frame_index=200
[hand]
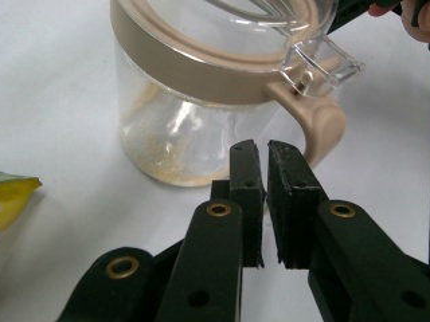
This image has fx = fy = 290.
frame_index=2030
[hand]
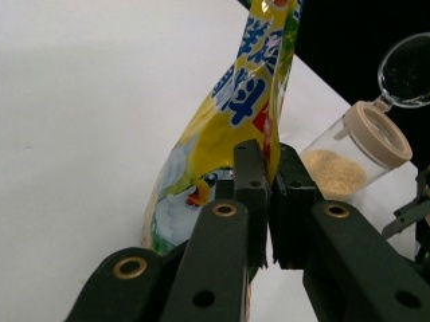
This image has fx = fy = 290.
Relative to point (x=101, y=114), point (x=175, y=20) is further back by 6 in.
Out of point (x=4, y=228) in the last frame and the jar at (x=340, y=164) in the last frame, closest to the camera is point (x=4, y=228) in the last frame.
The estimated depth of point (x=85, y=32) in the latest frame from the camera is 12 in.
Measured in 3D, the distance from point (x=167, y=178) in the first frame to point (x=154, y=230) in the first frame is 1 in.
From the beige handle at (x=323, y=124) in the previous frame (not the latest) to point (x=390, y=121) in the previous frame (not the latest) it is 7 in.
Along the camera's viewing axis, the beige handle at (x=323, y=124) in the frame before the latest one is 4 in out.
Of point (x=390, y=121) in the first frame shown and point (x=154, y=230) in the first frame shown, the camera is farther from point (x=390, y=121) in the first frame shown.
